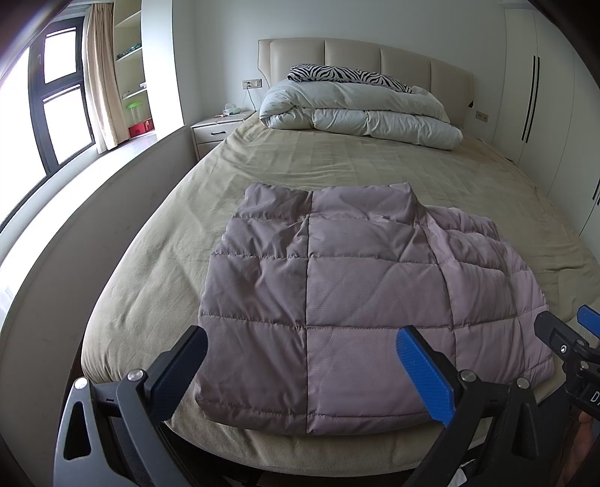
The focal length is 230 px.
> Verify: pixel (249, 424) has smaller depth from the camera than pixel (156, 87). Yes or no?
yes
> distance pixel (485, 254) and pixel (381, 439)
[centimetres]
25.5 cm
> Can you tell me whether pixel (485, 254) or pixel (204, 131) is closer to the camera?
pixel (485, 254)
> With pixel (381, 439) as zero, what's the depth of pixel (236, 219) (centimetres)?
11.1 cm
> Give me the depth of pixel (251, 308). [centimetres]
20.2 cm
